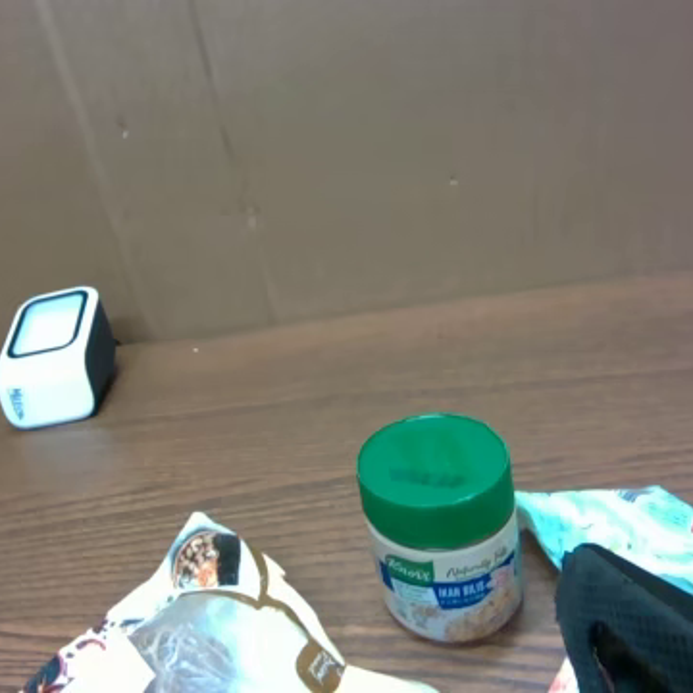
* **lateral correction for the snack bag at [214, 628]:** left
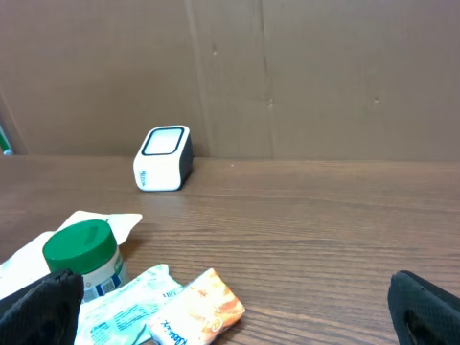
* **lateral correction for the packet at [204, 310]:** left
